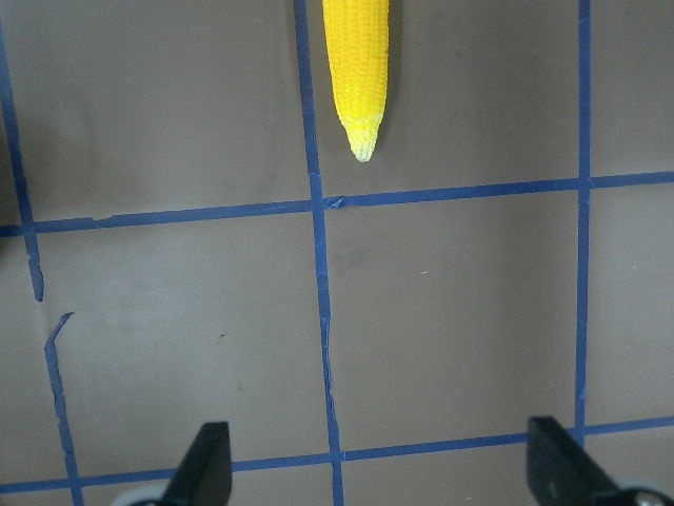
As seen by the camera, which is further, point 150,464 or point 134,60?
point 150,464

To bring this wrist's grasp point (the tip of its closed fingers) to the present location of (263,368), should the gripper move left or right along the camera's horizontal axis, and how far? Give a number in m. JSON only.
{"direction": "left", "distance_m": 0.080}

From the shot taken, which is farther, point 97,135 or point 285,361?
point 285,361

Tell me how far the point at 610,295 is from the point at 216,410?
1.250 feet

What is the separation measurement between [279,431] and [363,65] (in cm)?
33.0

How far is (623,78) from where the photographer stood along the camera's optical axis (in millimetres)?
418

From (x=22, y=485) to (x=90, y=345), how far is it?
0.156 m

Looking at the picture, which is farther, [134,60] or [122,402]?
[122,402]

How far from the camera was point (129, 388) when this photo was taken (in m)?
0.443

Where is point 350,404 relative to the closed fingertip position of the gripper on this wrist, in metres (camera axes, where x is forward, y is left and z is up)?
(0.299, 0.001, -0.082)

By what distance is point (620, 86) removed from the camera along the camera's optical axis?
0.419 metres

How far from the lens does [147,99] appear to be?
39.8 cm

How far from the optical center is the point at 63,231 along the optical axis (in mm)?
413

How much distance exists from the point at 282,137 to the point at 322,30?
0.301ft

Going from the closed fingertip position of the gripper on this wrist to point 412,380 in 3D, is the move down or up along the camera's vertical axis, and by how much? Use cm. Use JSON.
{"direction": "down", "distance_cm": 6.0}

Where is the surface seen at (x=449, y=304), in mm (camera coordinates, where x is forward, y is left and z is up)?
(447, -101, -45)

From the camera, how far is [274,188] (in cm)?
41.8

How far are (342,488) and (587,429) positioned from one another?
0.809 ft

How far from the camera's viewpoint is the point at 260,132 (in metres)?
0.409

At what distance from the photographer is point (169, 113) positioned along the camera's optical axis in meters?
0.401

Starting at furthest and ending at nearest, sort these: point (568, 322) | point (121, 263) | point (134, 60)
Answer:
1. point (568, 322)
2. point (121, 263)
3. point (134, 60)

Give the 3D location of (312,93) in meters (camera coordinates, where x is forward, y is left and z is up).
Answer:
(0.405, 0.022, 0.134)

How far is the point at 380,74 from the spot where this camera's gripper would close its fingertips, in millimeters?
286

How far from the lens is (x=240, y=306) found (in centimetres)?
43.5

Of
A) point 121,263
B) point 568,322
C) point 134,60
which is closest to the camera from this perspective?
point 134,60

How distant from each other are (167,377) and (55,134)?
0.749 feet

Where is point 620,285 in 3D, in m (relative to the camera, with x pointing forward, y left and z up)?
(0.453, -0.263, -0.028)
